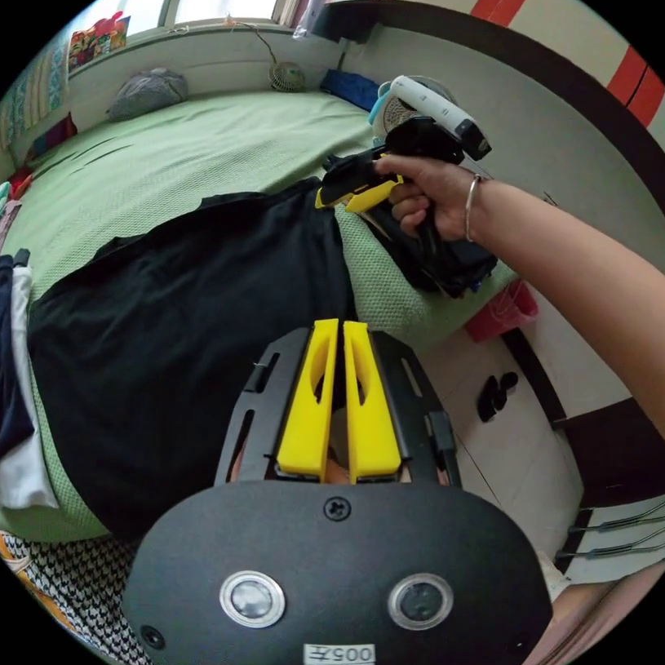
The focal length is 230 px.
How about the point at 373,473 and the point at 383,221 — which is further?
the point at 383,221

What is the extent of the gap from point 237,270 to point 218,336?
10.2cm

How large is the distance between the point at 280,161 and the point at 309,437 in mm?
586

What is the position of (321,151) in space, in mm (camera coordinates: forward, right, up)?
(462, -31, 446)

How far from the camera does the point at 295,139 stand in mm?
511

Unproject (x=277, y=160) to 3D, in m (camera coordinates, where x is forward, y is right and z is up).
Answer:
(0.442, -0.134, 0.404)

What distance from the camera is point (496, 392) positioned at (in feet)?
2.95

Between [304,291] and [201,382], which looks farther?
[304,291]

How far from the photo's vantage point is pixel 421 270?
350 mm

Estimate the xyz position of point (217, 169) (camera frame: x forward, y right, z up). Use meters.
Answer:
(0.388, -0.254, 0.354)

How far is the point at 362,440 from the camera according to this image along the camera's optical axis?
0.226 ft

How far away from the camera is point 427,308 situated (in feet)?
1.20

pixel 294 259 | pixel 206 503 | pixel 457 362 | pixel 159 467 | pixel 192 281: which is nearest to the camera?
pixel 206 503

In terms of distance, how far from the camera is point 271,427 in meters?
0.07

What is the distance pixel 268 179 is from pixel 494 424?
1252 mm

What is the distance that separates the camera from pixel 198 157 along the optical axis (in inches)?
15.69

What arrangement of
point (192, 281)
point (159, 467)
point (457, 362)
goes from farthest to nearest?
1. point (457, 362)
2. point (192, 281)
3. point (159, 467)

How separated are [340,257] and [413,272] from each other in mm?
124

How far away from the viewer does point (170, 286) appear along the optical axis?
26.3 cm

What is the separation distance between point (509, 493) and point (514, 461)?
0.541ft

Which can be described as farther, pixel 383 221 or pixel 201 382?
pixel 383 221

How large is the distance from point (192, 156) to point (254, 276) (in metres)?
0.43

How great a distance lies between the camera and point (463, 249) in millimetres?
326
